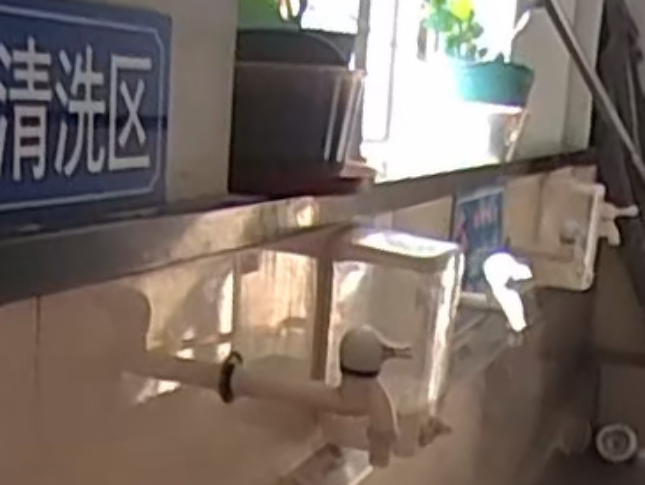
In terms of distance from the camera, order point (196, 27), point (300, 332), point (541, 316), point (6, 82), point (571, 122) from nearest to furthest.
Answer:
point (6, 82)
point (196, 27)
point (300, 332)
point (541, 316)
point (571, 122)

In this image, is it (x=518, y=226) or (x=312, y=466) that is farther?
(x=518, y=226)

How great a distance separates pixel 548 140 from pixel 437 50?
744mm

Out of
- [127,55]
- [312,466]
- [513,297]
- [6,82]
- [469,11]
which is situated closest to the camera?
[6,82]

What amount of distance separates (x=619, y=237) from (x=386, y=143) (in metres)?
0.690

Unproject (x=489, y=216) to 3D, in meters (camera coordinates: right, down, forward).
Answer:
(0.231, -0.036, 1.522)

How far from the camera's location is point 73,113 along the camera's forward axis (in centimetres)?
59.8

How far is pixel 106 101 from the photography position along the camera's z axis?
625 mm

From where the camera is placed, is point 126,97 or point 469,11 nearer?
point 126,97

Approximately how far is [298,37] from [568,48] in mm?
1391

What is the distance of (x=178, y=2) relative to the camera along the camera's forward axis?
0.788 metres

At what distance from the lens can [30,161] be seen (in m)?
0.558

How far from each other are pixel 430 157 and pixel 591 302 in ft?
2.052

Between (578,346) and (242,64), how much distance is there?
1455mm

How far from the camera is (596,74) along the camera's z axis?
7.239ft

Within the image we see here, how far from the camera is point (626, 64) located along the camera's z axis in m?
2.267

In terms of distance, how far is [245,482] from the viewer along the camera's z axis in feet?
2.789

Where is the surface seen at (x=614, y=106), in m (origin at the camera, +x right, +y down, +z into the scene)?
(0.595, -0.276, 2.253)

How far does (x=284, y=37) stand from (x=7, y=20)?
304 millimetres

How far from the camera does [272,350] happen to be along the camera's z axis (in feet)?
3.511

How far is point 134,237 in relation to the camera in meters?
0.620

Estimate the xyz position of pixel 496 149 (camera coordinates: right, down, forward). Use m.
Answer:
(0.242, -0.130, 1.532)

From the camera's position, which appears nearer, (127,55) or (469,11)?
(127,55)
